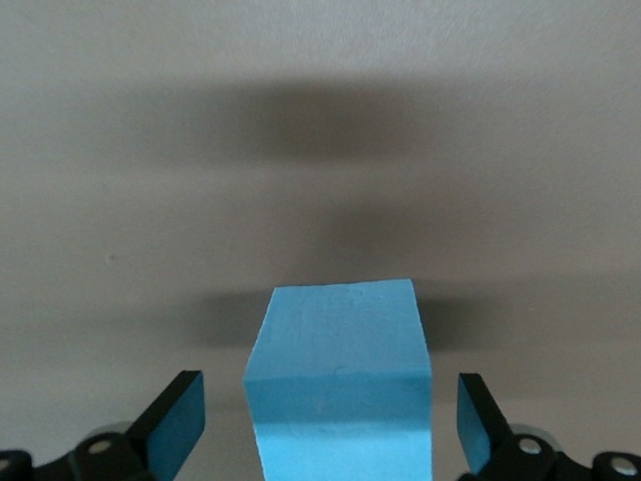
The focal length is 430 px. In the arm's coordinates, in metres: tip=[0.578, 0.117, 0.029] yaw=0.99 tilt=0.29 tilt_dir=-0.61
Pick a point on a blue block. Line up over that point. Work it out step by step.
Blue block: at (339, 378)
Where the gripper would land: (332, 381)
Gap right in the image: about 0.005 m
Gap up in the image: about 0.026 m
Image right, in the arm's axes = (cos(yaw), sin(yaw)) = (cos(0.99), sin(0.99)) = (0.549, 0.836)
Image up, in the arm's axes = (-sin(yaw), cos(yaw)) = (-0.836, 0.549)
Move = gap right * image right + gap up * image up = 0.005 * (0.549, 0.836) + 0.026 * (-0.836, 0.549) = (-0.019, 0.018) m
Goal = tip + move = (0.578, 0.117) + (-0.019, 0.018) = (0.559, 0.135) m
Distance to move = sqrt((-0.019)^2 + 0.018^2) = 0.026 m
Already lined up (within 0.02 m)? 0.026 >= 0.02, so no
